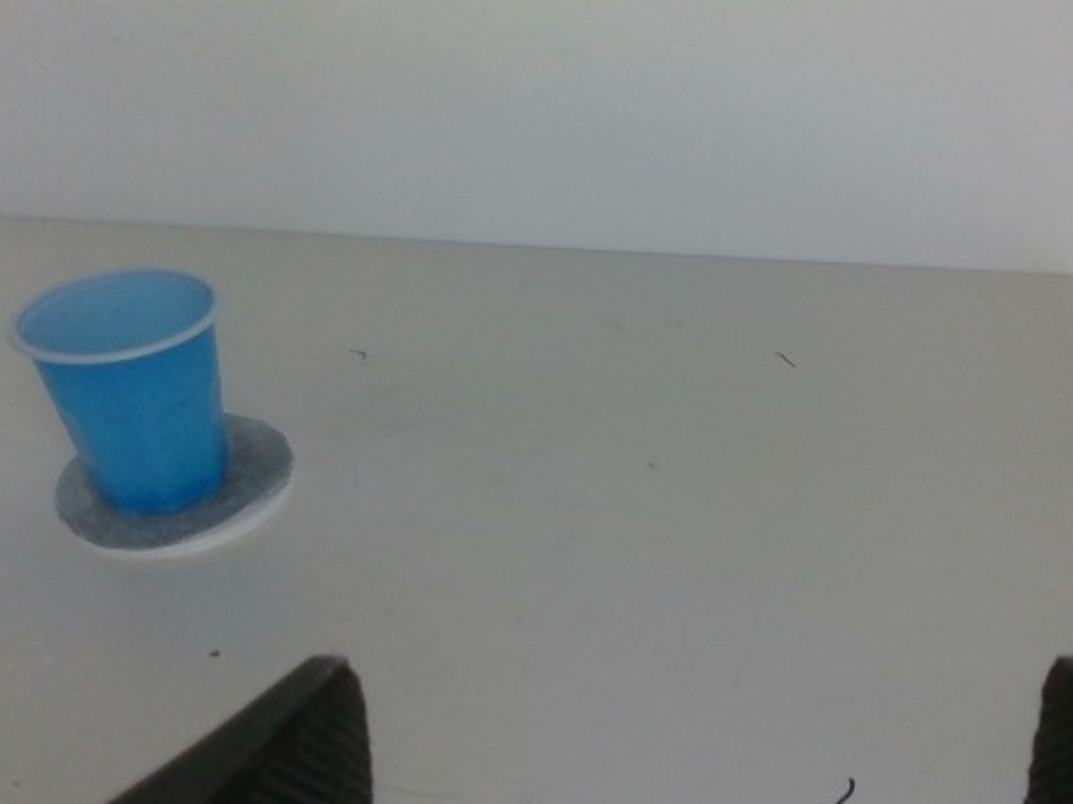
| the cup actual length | 9.2 cm |
